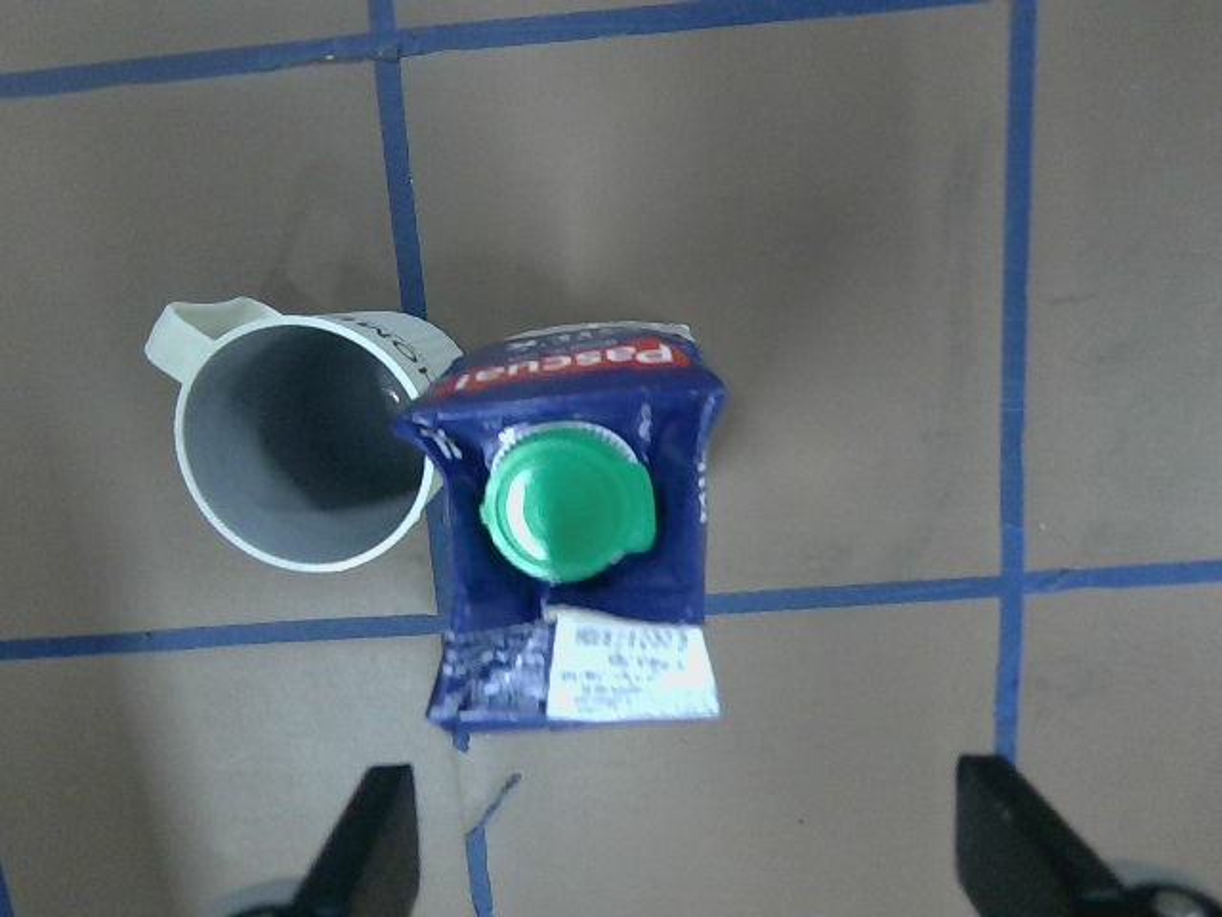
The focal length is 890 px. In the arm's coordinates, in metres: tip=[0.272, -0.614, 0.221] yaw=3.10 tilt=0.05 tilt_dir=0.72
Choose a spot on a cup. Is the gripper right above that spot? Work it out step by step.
Cup: pixel (294, 467)
Where the gripper would land: (676, 728)
Gap right in the image ≈ -0.141 m
Gap up in the image ≈ 0.031 m
Image right, in the arm's axes = (cos(yaw), sin(yaw)) = (cos(3.10), sin(3.10)) = (-0.999, 0.042)
Image up, in the arm's axes = (-sin(yaw), cos(yaw)) = (-0.042, -0.999)
Move = gap right · image right + gap up · image up = -0.141 · (-0.999, 0.042) + 0.031 · (-0.042, -0.999) = (0.140, -0.037) m
Target = tip + move = (0.272, -0.614) + (0.140, -0.037) = (0.412, -0.651) m
Distance to move = √(0.140² + (-0.037)²) = 0.145 m
Lined up (within 0.02 m)? 0.145 ≥ 0.02, so no
